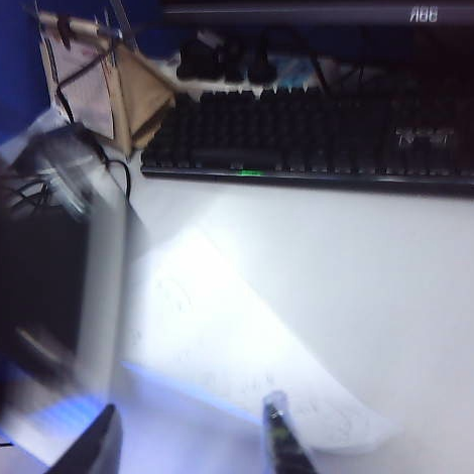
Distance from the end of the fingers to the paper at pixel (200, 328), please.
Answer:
31 centimeters.
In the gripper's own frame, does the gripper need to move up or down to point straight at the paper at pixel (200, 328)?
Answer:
Down.
